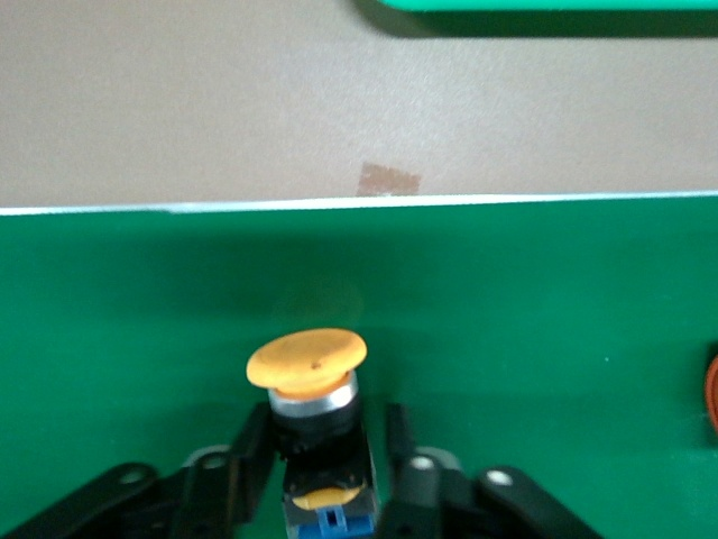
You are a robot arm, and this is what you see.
Q: How far is the yellow-capped button at (309, 362) from where the picture was taken? Round it.
A: roughly 13 cm
Q: So how far away from us is pixel (616, 487) in this picture? Round it.
A: roughly 17 cm
Q: What is the range offset of pixel (164, 163) behind the dark-green conveyor belt at (539, 314)? Round it.
A: roughly 6 cm
